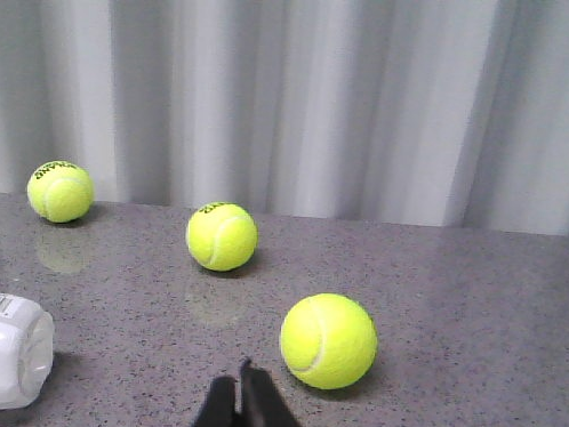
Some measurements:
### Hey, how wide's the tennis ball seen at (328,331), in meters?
roughly 0.065 meters

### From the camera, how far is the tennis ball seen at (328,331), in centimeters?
roughly 36.9 centimeters

